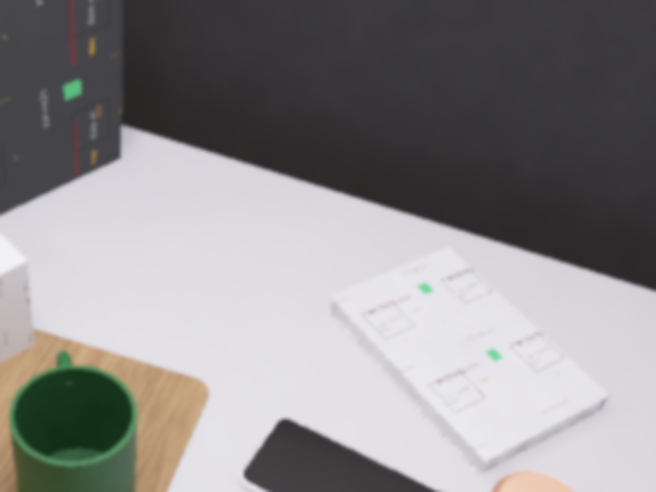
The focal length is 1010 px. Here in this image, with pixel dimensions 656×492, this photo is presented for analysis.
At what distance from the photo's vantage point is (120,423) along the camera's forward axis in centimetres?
63.5

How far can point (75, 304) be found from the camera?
2.545 feet

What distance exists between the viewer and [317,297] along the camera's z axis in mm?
823

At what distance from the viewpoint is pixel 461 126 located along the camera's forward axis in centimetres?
92.9

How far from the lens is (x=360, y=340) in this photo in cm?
78.8

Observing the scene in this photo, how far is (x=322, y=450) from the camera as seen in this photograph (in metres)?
0.699
